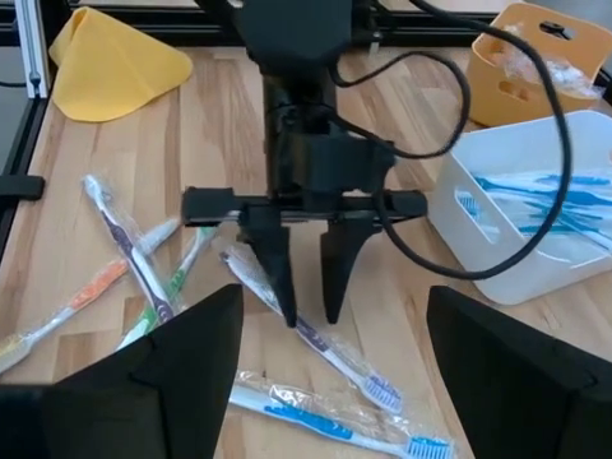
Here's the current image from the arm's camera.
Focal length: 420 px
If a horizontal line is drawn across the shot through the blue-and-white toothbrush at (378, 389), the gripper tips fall above it.
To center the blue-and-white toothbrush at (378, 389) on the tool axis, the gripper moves 47 millimeters to the right and 155 millimeters down.
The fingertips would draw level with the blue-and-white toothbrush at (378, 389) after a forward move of 143 millimeters.
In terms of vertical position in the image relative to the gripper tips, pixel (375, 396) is further down.
